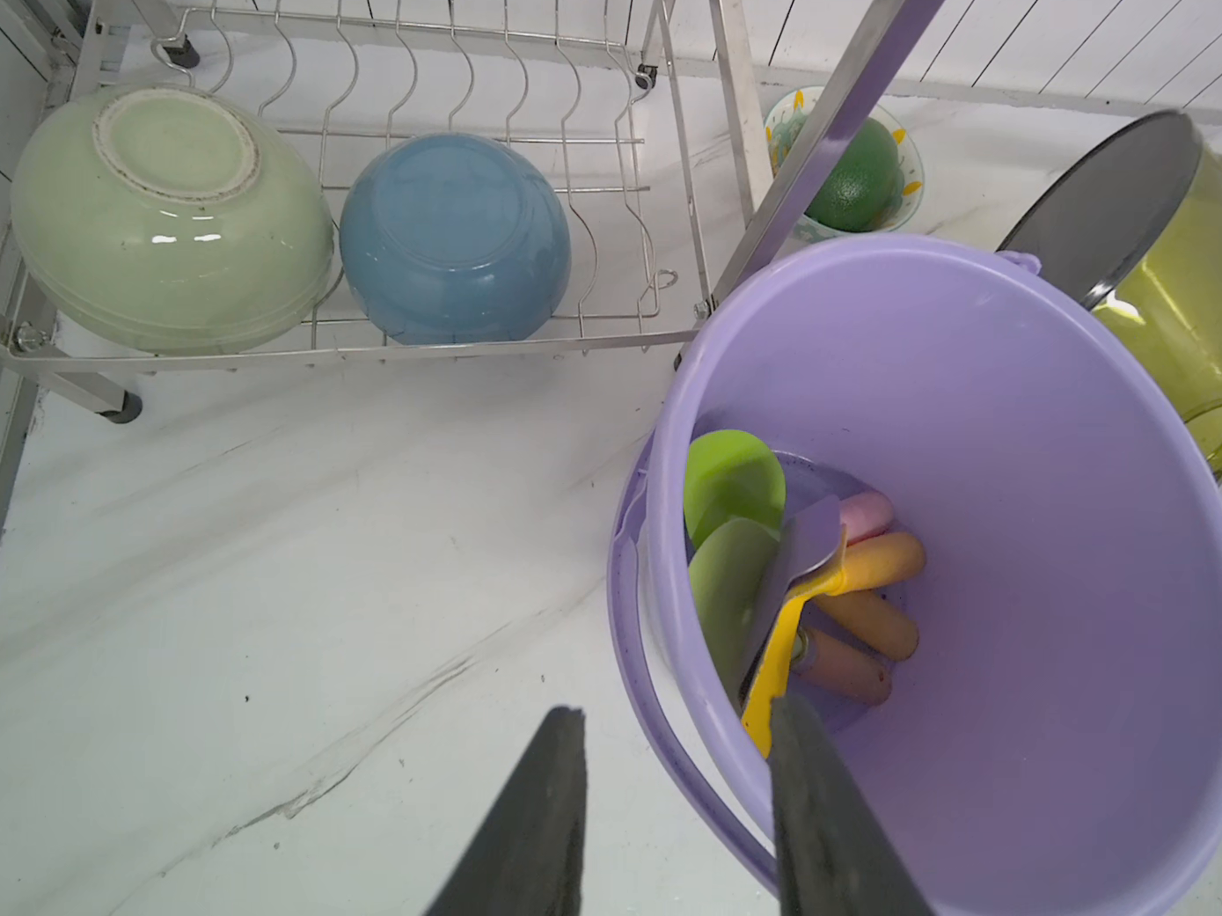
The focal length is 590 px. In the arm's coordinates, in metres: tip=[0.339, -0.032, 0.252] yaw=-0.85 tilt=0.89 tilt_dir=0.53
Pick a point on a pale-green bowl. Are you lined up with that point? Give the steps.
Pale-green bowl: pixel (172, 228)
Spot straight below the gripper: (555, 678)
Offset right in the picture ≈ -0.161 m
Offset up in the picture ≈ 0.150 m
Picture right, in the arm's axes = (cos(yaw), sin(yaw)) = (cos(-0.85), sin(-0.85)) = (0.660, -0.751)
Picture up, in the arm's axes = (-sin(yaw), cos(yaw)) = (0.751, 0.660)
Move = offset right × picture right + offset up × picture up = -0.161 × (0.660, -0.751) + 0.150 × (0.751, 0.660) = (0.006, 0.220) m
Goal = tip + move = (0.339, -0.032) + (0.006, 0.220) = (0.345, 0.188) m
Distance to move = √(0.006² + 0.220²) = 0.220 m
Lined up (within 0.02 m)? 0.220 ≥ 0.02, so no
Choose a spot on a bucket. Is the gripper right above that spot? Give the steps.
Bucket: pixel (1046, 764)
Spot straight below the gripper: (555, 678)
Offset right in the picture ≈ 0.183 m
Offset up in the picture ≈ -0.026 m
Picture right, in the arm's axes = (cos(yaw), sin(yaw)) = (cos(-0.85), sin(-0.85)) = (0.660, -0.751)
Picture up, in the arm's axes = (-sin(yaw), cos(yaw)) = (0.751, 0.660)
Move = offset right × picture right + offset up × picture up = 0.183 × (0.660, -0.751) + (-0.026) × (0.751, 0.660) = (0.101, -0.155) m
Goal = tip + move = (0.339, -0.032) + (0.101, -0.155) = (0.440, -0.187) m
Distance to move = √(0.101² + (-0.155)²) = 0.185 m
Lined up (within 0.02 m)? 0.185 ≥ 0.02, so no
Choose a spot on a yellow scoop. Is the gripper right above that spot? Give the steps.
Yellow scoop: pixel (888, 558)
Spot straight below the gripper: (555, 678)
Offset right in the picture ≈ 0.167 m
Offset up in the picture ≈ 0.055 m
Picture right, in the arm's axes = (cos(yaw), sin(yaw)) = (cos(-0.85), sin(-0.85)) = (0.660, -0.751)
Picture up, in the arm's axes = (-sin(yaw), cos(yaw)) = (0.751, 0.660)
Move = offset right × picture right + offset up × picture up = 0.167 × (0.660, -0.751) + 0.055 × (0.751, 0.660) = (0.152, -0.089) m
Goal = tip + move = (0.339, -0.032) + (0.152, -0.089) = (0.491, -0.121) m
Distance to move = √(0.152² + (-0.089)²) = 0.176 m
Lined up (within 0.02 m)? 0.176 ≥ 0.02, so no
